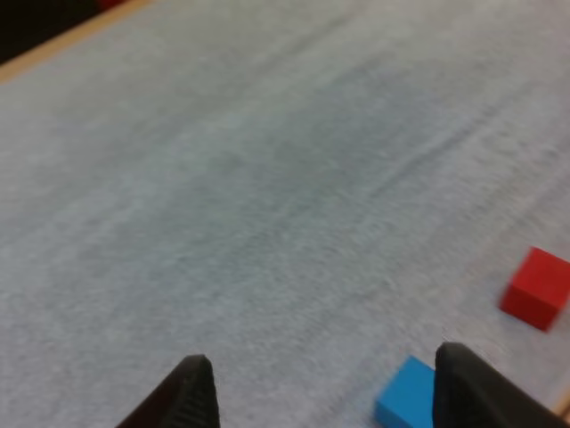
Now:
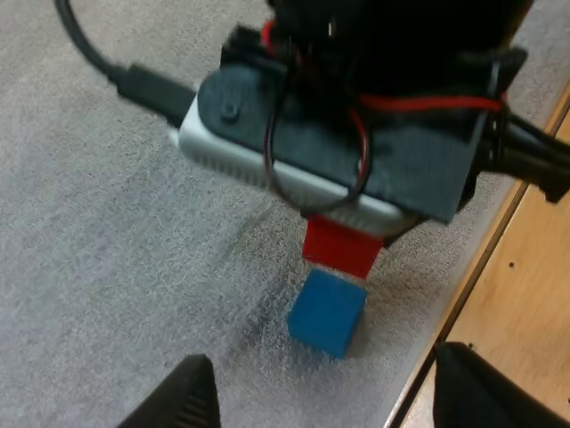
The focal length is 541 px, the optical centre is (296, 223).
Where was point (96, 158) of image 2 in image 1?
[229, 213]
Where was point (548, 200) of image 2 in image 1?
out of view
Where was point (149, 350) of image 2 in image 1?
[239, 401]
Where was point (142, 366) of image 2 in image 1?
[231, 415]
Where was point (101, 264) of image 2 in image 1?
[213, 309]
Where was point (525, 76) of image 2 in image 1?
out of view
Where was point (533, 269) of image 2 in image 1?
out of view
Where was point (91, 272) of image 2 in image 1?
[203, 314]
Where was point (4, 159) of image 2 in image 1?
[152, 200]
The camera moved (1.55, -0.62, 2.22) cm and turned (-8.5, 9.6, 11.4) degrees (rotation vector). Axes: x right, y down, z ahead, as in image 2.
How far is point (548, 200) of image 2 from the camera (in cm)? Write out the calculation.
Match in image 1: out of view, so can't triangulate
Estimated depth ≈ 24.8 cm
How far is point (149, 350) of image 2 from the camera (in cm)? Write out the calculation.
Match in image 1: (239, 401)
Lens distortion: small
Corrected for the turn = (239, 401) rotated by (8.5, -9.6, -11.4) degrees = (178, 336)
Parallax in x = 178 − 149 = 29 px
Pixels from centre = 178 − 296 = -118 px
Depth = (focal length × move right − pixels from centre × move ahead) ÷ parallax = (541 × 1.55 − (-118) × 2.22) ÷ 29 = (838.55 − (-261.96)) ÷ 29 = 1100.51 ÷ 29 = 37.9 cm
